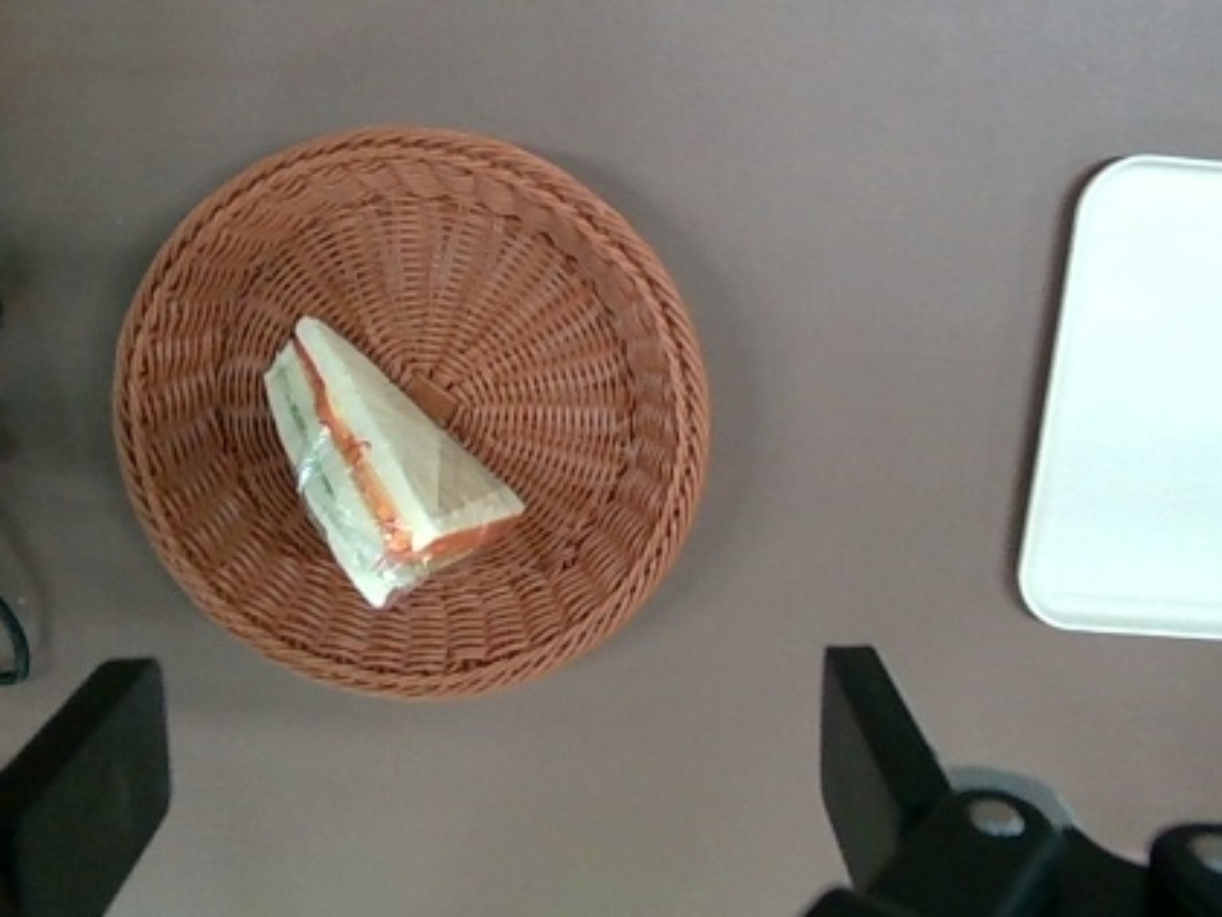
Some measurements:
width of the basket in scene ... 29.1 centimetres
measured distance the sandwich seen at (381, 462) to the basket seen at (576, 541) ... 13.8 centimetres
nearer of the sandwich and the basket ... the sandwich
